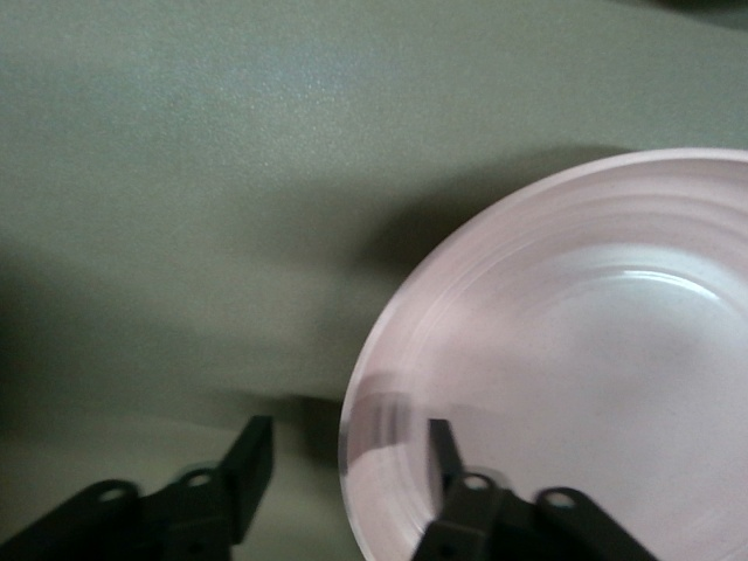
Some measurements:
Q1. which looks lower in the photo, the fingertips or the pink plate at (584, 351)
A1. The fingertips.

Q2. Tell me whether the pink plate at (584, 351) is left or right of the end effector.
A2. Right.

